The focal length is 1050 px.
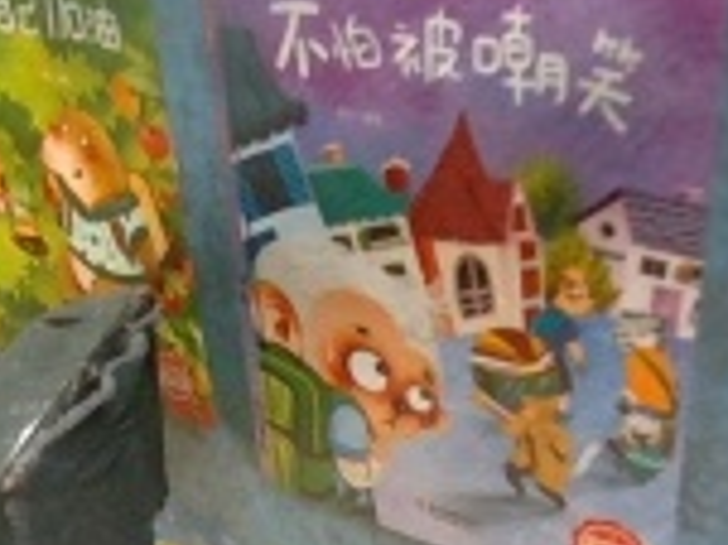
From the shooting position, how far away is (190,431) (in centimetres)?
10.1

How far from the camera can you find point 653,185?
0.252 ft

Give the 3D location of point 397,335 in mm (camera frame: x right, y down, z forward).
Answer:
(3, 6, 93)

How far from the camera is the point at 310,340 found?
0.100 metres

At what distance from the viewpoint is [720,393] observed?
7.8 cm

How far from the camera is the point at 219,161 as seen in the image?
0.322ft

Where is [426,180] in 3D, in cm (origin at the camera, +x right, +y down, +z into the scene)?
(0.5, -0.7, 8.6)

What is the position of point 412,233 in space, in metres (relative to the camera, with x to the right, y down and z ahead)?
(0.004, -0.003, 0.088)

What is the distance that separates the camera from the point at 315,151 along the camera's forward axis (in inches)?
3.59

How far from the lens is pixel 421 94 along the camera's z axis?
83 mm

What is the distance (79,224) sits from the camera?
0.095 metres

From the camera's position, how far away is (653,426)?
0.083 metres
